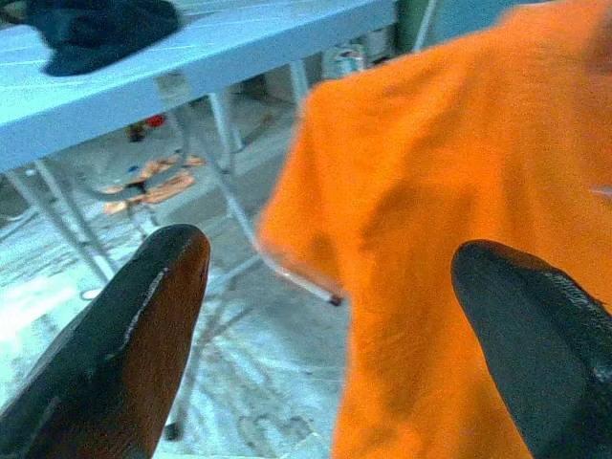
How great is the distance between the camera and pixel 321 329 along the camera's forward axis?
0.986 metres

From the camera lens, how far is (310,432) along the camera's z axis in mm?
811

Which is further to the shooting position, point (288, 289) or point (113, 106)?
point (288, 289)

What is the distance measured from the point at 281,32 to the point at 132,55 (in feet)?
0.626

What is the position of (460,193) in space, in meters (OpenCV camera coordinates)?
(0.053, -0.012, 0.133)

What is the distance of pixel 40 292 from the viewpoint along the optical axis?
1.226 meters

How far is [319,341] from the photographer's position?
96.1 cm

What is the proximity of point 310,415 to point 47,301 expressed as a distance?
903mm

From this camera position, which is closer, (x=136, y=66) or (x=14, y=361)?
(x=136, y=66)

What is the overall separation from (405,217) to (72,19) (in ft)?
1.669

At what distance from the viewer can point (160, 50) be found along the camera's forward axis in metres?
0.494

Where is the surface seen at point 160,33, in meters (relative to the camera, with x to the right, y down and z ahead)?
(-0.207, -0.272, 0.541)

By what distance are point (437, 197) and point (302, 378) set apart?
2.773 ft

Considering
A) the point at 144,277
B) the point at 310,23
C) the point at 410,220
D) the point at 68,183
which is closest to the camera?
the point at 144,277

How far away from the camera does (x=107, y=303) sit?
0.065 metres

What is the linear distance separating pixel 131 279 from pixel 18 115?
40.7 centimetres

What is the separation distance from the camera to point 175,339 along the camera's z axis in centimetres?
7.9

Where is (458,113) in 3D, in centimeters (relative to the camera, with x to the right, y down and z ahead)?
(5.6, -4.3, 14.3)

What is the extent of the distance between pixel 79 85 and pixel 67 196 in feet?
1.544

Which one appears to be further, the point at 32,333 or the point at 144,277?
the point at 32,333

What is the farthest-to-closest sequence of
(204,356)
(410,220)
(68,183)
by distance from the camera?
(204,356), (68,183), (410,220)

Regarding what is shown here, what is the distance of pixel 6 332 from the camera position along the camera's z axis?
1.119 m

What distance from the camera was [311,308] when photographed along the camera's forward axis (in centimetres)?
103.9
